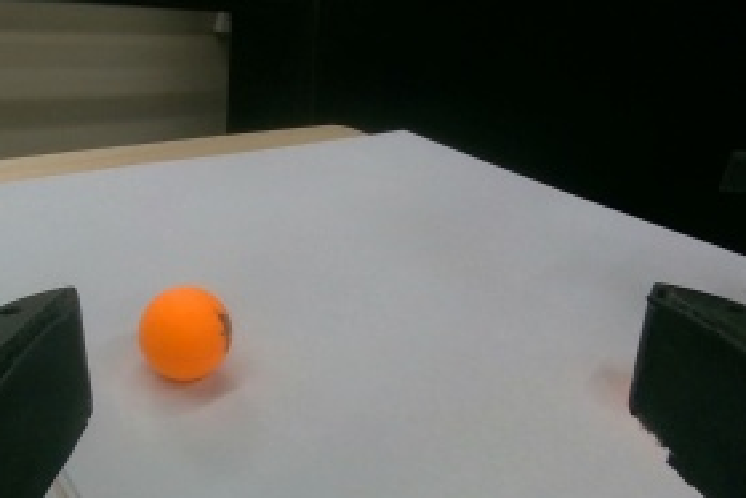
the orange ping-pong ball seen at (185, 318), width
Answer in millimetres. about 37 millimetres
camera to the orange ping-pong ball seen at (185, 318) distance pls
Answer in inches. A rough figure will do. about 9 inches
